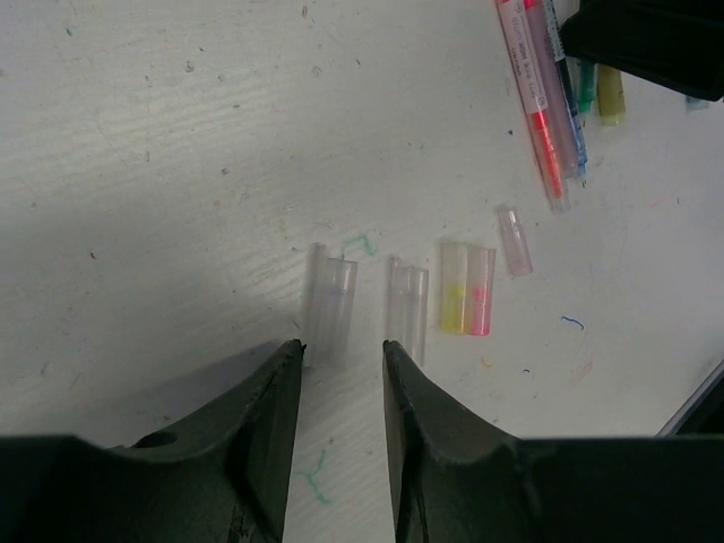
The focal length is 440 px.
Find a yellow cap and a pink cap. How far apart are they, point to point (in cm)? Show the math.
Yellow cap: at (454, 290), depth: about 19.4 cm
Pink cap: at (481, 292), depth: about 20.3 cm
Offset across the image: about 1.4 cm
Depth offset = 20.3 - 19.4 = 0.9 cm
Distance = sqrt(offset across the image^2 + depth offset^2) = sqrt(1.4^2 + 0.9^2) = 1.7 cm
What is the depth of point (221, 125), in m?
0.135
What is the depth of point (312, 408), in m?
0.163
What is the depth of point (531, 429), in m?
0.239
